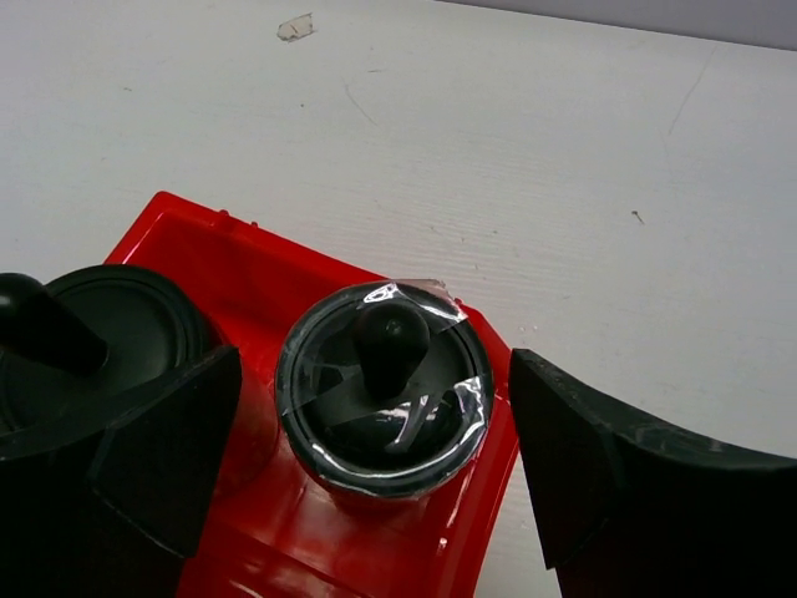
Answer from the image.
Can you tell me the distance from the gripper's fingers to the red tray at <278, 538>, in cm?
11.6 centimetres
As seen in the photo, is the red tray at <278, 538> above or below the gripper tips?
below
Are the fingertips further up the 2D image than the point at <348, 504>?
yes
